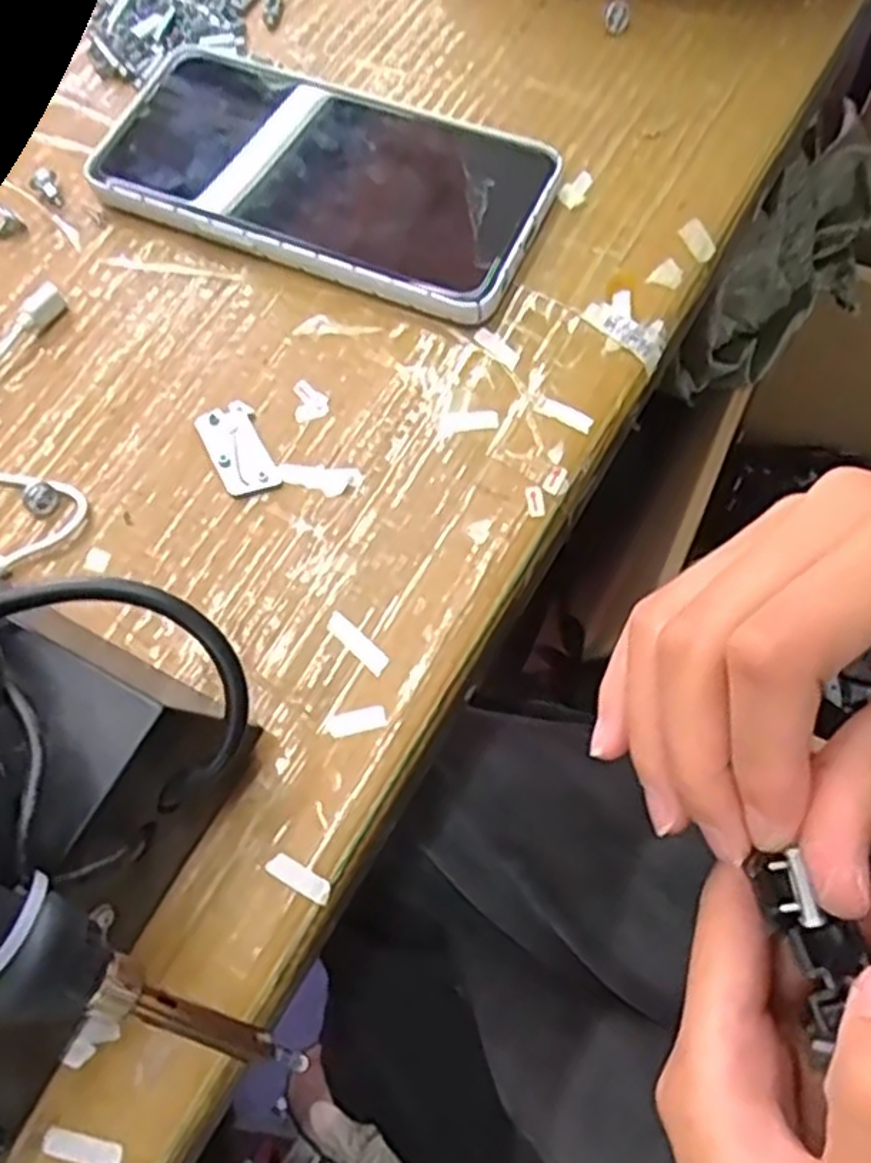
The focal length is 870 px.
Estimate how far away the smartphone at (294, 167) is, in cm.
32.1
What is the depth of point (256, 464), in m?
0.281
